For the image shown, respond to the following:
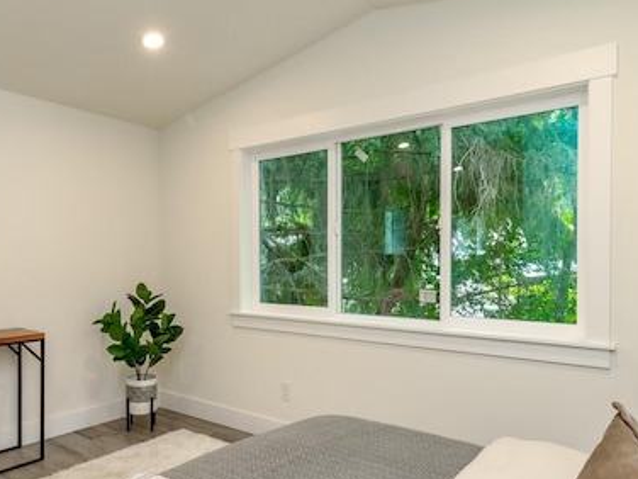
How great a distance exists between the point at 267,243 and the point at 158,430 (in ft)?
5.14

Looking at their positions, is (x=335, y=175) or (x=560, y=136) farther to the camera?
(x=335, y=175)

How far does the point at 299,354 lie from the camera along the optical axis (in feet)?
11.0

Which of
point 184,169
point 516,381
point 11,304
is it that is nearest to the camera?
point 516,381

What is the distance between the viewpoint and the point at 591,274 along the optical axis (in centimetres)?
246

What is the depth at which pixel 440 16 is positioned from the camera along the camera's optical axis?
115 inches

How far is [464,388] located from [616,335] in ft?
2.40

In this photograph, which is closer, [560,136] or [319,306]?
[560,136]

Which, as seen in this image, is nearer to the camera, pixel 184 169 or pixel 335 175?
pixel 335 175

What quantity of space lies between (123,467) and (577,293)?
2591 millimetres

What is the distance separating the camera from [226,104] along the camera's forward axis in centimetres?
376

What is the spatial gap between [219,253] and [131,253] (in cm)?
77

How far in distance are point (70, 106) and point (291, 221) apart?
1.77m

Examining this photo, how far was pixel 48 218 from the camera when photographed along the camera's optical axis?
337 cm

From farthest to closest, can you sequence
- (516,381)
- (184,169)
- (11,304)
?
(184,169)
(11,304)
(516,381)

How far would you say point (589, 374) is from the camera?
8.08 feet

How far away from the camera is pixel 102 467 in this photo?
109 inches

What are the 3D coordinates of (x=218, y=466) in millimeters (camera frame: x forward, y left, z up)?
(1471, 306, -684)

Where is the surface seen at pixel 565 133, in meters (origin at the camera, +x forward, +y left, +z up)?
(2.67, -1.15, 0.49)

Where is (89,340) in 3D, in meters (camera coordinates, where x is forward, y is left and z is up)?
(3.61, 1.73, -0.76)

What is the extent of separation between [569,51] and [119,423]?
360cm

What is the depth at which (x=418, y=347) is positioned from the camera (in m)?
2.91

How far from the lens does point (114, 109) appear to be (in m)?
3.70
